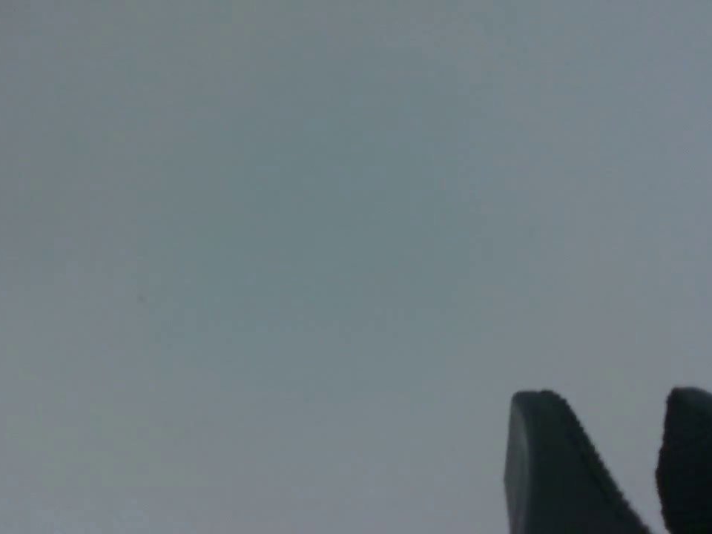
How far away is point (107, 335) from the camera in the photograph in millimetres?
359

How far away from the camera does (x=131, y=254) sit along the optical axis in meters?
0.358

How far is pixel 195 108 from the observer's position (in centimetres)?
35.7

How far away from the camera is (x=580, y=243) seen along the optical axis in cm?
36.9

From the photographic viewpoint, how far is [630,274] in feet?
1.216

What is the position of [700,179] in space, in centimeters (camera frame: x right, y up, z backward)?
(18.6, 4.7, -37.1)

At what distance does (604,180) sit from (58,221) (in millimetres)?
293

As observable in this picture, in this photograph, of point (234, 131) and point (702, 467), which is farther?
point (234, 131)

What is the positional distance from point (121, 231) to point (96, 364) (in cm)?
7.3

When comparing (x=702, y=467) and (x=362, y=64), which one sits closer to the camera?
(x=702, y=467)

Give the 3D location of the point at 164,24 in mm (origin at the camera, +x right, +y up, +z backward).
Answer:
(-100, 127, -354)

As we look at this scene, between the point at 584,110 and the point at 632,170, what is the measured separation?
1.65 inches

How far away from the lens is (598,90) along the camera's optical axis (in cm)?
36.7

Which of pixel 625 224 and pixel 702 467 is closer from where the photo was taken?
pixel 702 467

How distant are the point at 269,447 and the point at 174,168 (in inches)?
6.25

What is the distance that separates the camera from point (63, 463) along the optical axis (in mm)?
359

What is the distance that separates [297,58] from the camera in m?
0.359

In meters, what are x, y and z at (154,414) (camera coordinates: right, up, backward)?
(-0.109, -0.080, -0.361)

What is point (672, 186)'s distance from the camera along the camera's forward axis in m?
0.371

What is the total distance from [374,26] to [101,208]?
0.570 feet

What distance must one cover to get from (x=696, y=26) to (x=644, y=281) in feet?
0.457
